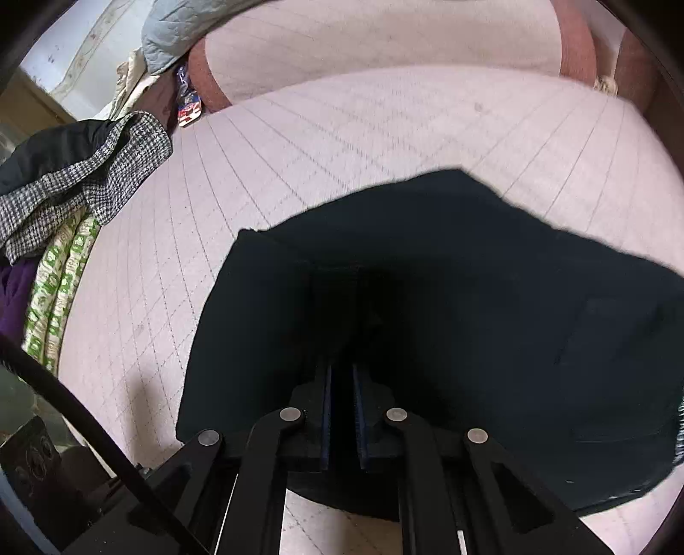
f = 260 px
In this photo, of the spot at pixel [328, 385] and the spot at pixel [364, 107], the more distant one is the spot at pixel [364, 107].
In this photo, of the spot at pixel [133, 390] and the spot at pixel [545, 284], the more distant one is the spot at pixel [133, 390].
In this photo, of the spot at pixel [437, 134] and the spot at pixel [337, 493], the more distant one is the spot at pixel [437, 134].
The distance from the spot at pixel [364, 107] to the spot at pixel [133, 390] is 40 cm.
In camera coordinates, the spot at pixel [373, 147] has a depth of 20 cm.
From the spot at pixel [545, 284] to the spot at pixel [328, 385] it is 13 cm.
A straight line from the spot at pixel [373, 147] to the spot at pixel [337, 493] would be 26 cm long.
